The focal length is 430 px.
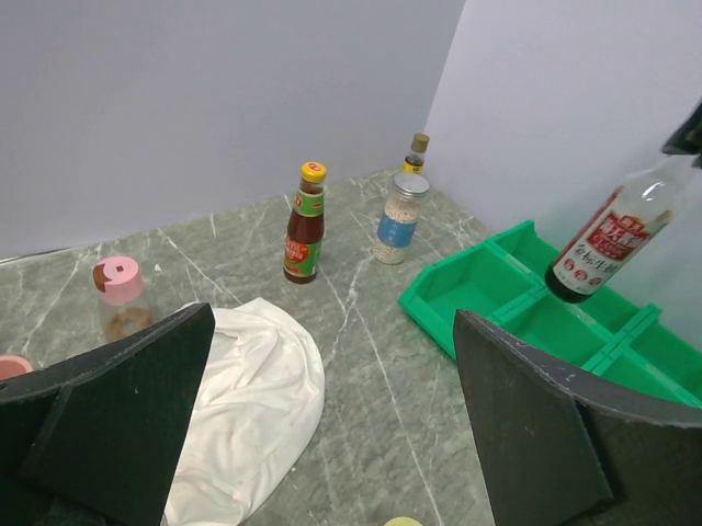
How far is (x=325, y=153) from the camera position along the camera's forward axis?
32.78 inches

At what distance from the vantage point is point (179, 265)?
0.647m

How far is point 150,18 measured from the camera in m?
0.516

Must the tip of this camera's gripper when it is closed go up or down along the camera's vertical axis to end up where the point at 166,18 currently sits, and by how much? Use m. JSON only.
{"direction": "up", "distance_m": 0.325}

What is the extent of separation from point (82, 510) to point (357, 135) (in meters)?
0.833

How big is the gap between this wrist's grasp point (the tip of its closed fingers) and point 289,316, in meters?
0.445

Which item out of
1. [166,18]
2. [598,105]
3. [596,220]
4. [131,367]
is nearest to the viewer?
[131,367]

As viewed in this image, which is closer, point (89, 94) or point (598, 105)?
point (89, 94)

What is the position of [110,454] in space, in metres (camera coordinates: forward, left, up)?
(0.087, 0.049, -0.039)

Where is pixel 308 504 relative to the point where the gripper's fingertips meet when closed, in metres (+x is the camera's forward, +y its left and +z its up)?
(0.287, 0.036, -0.227)

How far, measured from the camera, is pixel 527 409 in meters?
0.088

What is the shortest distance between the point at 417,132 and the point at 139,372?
942mm

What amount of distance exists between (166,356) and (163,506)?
0.134 feet

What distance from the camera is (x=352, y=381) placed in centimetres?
55.2

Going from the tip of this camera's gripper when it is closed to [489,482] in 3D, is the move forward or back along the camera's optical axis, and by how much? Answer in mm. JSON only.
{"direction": "back", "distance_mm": 39}

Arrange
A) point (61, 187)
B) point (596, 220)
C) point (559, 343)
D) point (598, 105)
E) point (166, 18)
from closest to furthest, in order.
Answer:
point (596, 220) < point (166, 18) < point (61, 187) < point (559, 343) < point (598, 105)

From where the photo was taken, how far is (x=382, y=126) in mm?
880

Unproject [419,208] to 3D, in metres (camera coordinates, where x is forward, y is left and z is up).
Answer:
(0.673, -0.109, 0.089)

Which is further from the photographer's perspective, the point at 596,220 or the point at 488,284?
the point at 488,284

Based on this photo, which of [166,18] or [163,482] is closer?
[163,482]

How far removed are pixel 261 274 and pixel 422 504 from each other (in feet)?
1.261

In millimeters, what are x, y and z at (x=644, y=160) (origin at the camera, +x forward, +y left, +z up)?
(653, -454, 162)

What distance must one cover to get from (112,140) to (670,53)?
78.1cm

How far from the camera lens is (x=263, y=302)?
1.968ft

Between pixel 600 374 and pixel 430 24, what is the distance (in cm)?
65.3

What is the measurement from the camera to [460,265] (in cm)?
67.7

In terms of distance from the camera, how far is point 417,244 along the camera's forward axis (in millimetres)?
791
